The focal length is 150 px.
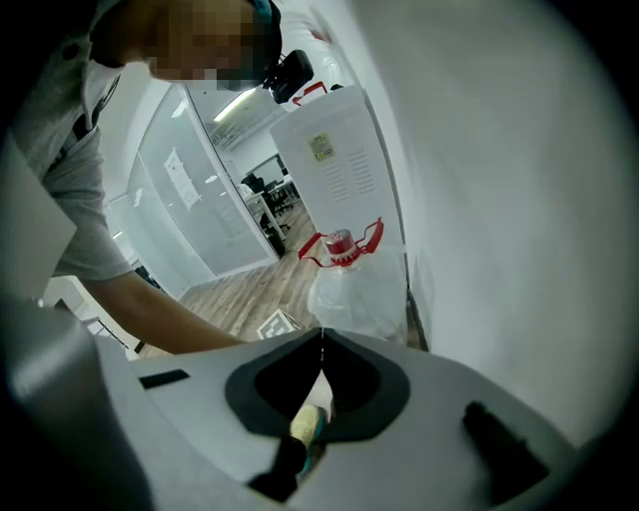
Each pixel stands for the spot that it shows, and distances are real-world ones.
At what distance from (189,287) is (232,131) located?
4167mm

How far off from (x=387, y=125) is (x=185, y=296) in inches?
137.26

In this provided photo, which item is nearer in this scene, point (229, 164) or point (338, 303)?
point (338, 303)

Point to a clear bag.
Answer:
[349,280]

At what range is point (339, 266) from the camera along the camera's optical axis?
329mm

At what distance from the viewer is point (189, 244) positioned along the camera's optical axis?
1.792 meters

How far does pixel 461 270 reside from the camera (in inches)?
6.23

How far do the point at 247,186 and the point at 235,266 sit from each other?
115.5cm

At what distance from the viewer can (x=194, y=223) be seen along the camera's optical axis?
155.5cm

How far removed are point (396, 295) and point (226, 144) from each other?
214.31 inches

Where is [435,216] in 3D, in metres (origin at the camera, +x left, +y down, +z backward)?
(-0.180, -0.063, -0.207)

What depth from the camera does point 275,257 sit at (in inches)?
64.63

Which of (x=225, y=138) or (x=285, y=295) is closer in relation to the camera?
(x=285, y=295)

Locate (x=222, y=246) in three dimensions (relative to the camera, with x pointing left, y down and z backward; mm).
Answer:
(1264, -115, -1685)

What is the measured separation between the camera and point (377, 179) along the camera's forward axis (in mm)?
384

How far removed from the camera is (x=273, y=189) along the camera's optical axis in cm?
400.0

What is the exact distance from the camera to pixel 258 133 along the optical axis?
3.181 m

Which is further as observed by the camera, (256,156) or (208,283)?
(256,156)
